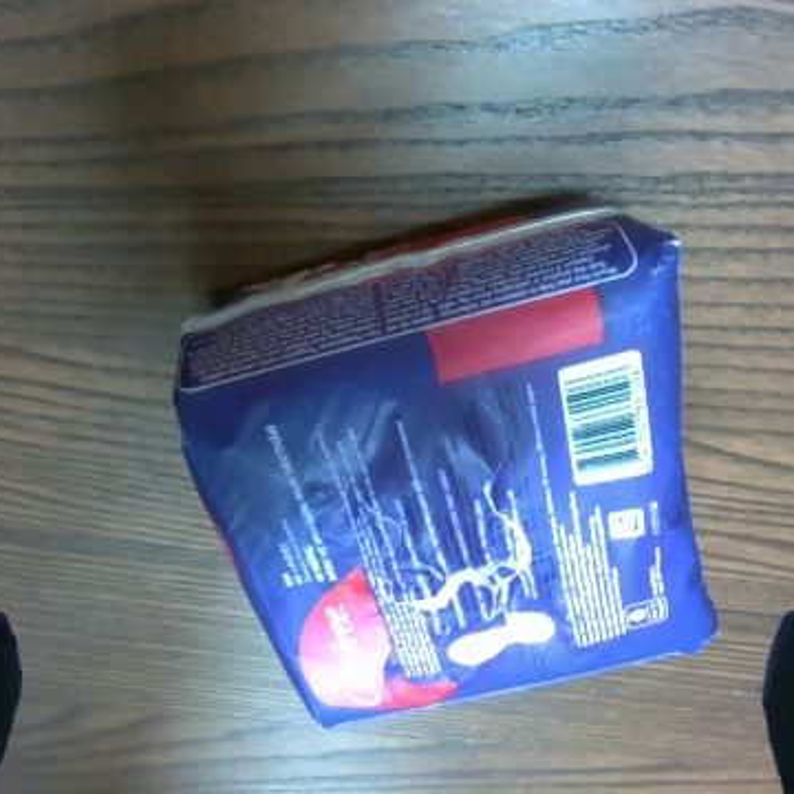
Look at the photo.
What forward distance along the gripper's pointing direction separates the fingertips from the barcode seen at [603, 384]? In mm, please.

Roughly 74 millimetres ahead of the tips.

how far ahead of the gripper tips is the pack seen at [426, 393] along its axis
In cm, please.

Close to 7.3 centimetres.

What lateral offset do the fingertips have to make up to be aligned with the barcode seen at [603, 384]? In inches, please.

About 2.0 inches to the right.

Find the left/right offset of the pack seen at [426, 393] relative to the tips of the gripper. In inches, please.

Estimate: 0.5 inches to the right.

